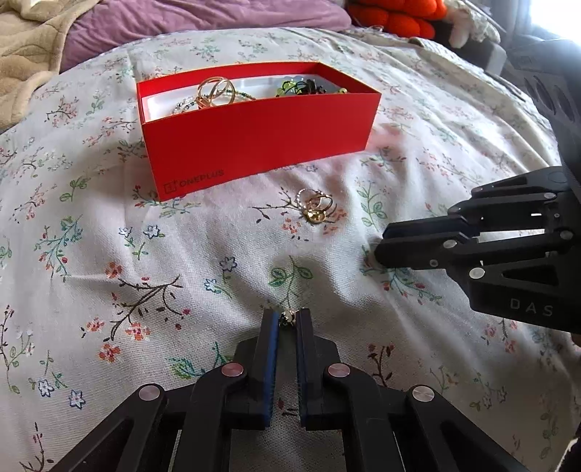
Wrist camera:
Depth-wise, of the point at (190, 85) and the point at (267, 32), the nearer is the point at (190, 85).
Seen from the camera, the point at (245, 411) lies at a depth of 6.2 cm.
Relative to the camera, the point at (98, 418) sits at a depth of 7.1 cm.
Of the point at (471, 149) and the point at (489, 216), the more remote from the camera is the point at (471, 149).
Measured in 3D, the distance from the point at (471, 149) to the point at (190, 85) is 30.9 cm.
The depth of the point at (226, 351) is 10.1 cm.
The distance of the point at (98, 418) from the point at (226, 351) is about 6.9 cm.
